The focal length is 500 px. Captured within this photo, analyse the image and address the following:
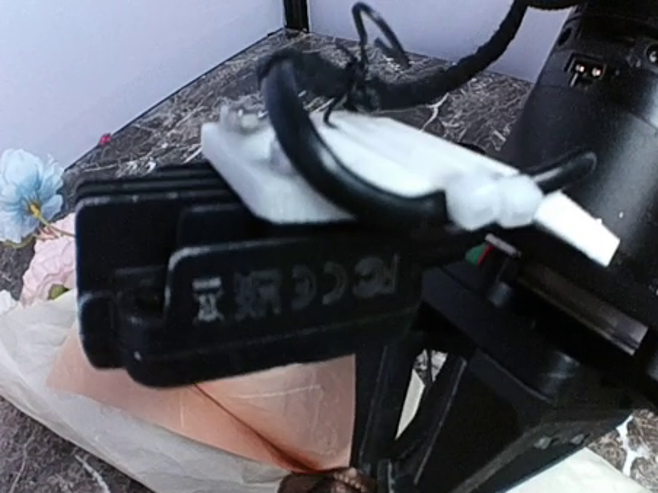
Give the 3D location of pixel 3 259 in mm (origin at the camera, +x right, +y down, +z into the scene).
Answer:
(-326, 17, 428)

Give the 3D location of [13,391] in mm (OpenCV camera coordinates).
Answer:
(-178, 83, 236)

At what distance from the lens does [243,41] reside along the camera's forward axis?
2.437 ft

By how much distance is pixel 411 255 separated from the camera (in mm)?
75

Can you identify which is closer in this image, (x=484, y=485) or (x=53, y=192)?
(x=484, y=485)

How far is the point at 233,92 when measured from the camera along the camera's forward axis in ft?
2.01

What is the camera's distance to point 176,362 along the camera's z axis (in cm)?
6.0

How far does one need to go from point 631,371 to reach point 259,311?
7.0cm

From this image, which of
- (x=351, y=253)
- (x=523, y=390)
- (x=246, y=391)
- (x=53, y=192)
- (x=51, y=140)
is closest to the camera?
(x=351, y=253)

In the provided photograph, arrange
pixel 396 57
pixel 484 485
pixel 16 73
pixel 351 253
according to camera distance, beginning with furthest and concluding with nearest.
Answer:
pixel 396 57 > pixel 16 73 > pixel 484 485 > pixel 351 253

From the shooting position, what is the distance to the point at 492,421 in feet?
0.32

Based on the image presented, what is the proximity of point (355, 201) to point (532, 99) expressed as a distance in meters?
0.08

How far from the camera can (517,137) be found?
0.12 meters

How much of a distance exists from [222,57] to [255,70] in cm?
11.0

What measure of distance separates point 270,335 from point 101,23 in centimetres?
59.6

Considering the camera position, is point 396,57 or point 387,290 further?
point 396,57

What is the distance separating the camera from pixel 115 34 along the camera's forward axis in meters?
0.54

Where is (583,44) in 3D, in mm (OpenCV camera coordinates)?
(63, -50, 106)

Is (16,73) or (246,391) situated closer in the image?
(246,391)

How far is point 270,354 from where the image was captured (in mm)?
67

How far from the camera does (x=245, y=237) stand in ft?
0.20

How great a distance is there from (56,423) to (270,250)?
246mm

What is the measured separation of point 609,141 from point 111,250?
0.10 meters
